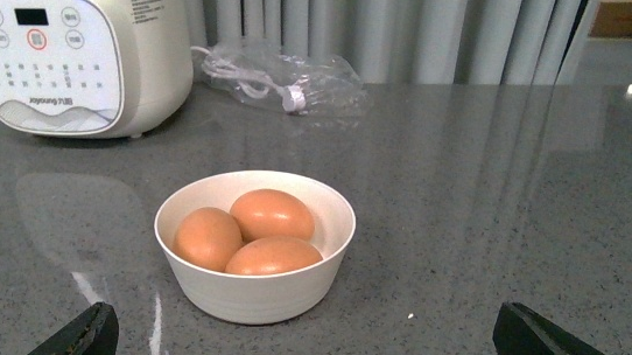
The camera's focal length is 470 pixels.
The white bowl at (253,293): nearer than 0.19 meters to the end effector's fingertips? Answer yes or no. yes
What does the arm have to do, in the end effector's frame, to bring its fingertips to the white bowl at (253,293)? left: 0.012 meters; down: 0.086 meters; forward: 0.110 meters
